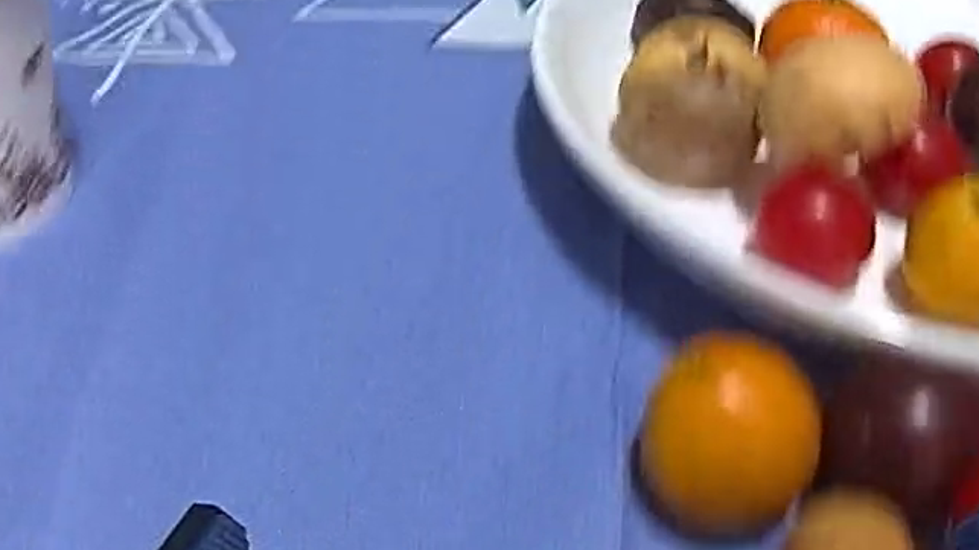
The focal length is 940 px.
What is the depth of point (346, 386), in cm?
22.0
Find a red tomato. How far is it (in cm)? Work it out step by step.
Location: (810, 220)
Endpoints: (763, 197), (873, 246)
Size in the image = sqrt((873 - 763)^2 + (246 - 197)^2) = 120 px
Real size: about 3.1 cm
Distance from the camera = focal length * real size / size in the image = 940 * 3.1 / 120 = 24.3 cm
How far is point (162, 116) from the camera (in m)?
0.300
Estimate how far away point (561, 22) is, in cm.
29.4
